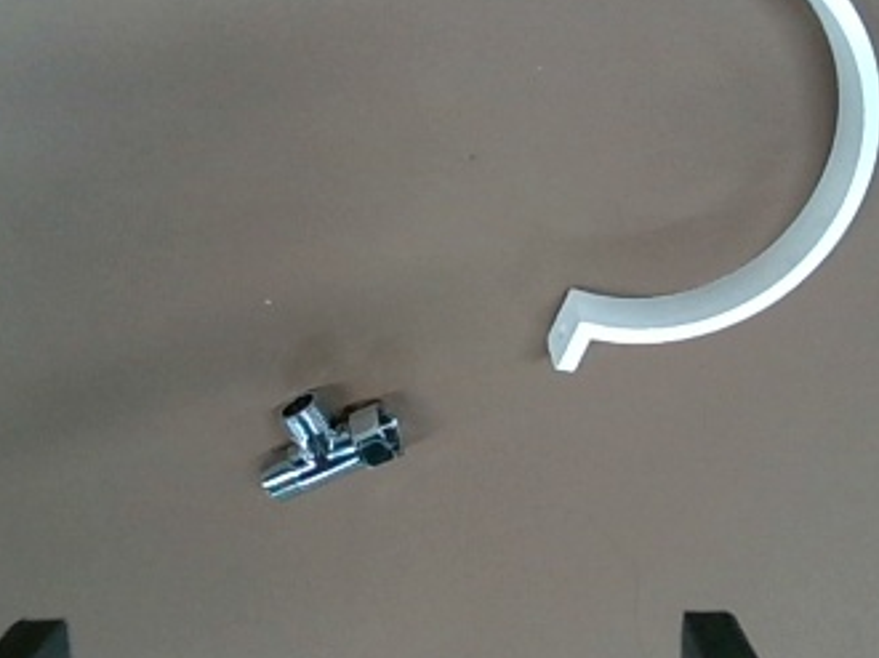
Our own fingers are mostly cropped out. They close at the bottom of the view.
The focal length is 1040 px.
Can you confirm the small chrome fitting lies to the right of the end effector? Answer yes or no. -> no
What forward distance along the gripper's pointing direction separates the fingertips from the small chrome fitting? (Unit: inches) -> 9.9 inches
